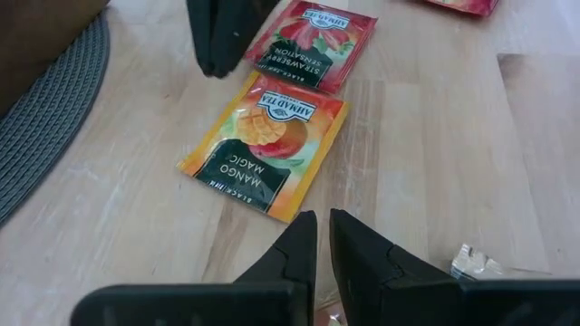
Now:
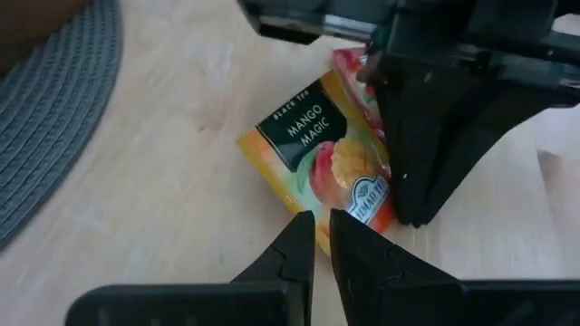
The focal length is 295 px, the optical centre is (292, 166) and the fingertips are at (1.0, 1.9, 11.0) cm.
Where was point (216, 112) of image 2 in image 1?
[177, 84]
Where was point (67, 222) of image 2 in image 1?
[70, 174]
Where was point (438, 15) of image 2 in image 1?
out of view
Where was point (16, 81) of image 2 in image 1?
[36, 91]
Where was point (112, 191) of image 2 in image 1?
[100, 151]
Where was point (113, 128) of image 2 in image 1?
[103, 108]
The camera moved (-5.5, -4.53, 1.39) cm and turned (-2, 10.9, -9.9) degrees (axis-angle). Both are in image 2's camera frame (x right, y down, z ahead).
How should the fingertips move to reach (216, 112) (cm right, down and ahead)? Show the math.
In image 1: (177, 84)
Lens distortion: small
With the camera's turn undone = (177, 84) rotated by (2, -10.9, 9.9) degrees = (124, 38)
Shift in x = 124 - 216 = -92 px
Pixels from centre = 124 - 292 = -168 px
Depth = (focal length × move right - pixels from centre × move ahead) / shift = (295 × (-5.5) - (-168) × 1.39) / (-92) = (-1622.5 - (-233.52)) / (-92) = -1388.98 / (-92) = 15.1 cm
Right of the camera = (x - centre x) × depth / focal length = (216 - 292) × 15.1 / 295 = -3.9 cm
Down from the camera = (y - centre y) × depth / focal length = (112 - 166) × 15.1 / 295 = -2.8 cm
Offset = (right, down, depth) - fingertips = (-3.9, -2.8, 15.1) - (1.0, 1.9, 11.0) = (-4.9, -4.7, 4.1) cm
Would the fingertips close on that exact spot? no
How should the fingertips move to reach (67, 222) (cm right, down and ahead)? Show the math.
In image 1: (70, 174)
Lens distortion: small
With the camera's turn undone = (70, 174) rotated by (2, -10.9, 9.9) degrees = (-31, 113)
Shift in y = 113 - 222 = -109 px
Pixels from centre = 113 - 166 = -53 px
Depth = (focal length × move down - pixels from centre × move ahead) / shift = (295 × (-4.53) - (-53) × 1.39) / (-109) = (-1336.35 - (-73.67)) / (-109) = -1262.68 / (-109) = 11.6 cm
Right of the camera ≈ -9.0 cm
Down from the camera ≈ 2.3 cm
Offset = (right, down, depth) - fingertips = (-9.0, 2.3, 11.6) - (1.0, 1.9, 11.0) = (-10.0, 0.4, 0.6) cm
Would the fingertips close on that exact spot? no
